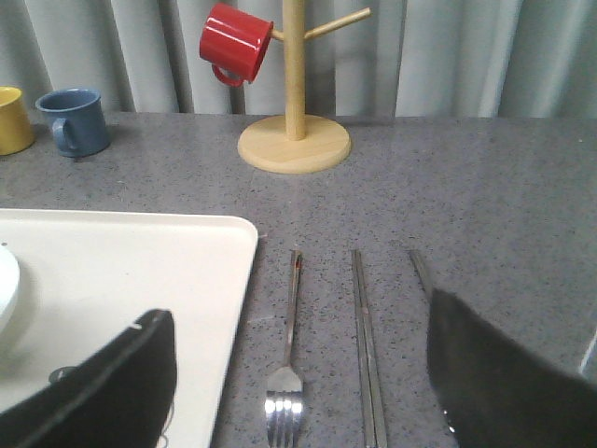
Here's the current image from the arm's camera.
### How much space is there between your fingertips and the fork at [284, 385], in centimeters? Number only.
21.8

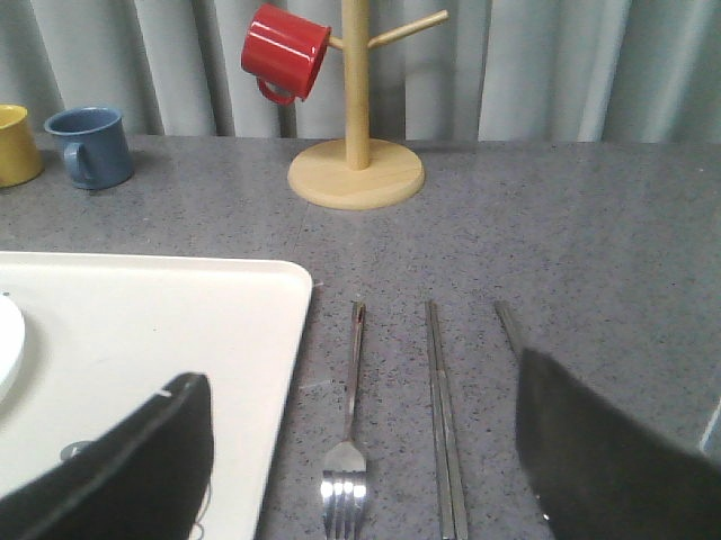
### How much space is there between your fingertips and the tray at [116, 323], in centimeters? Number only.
35.5

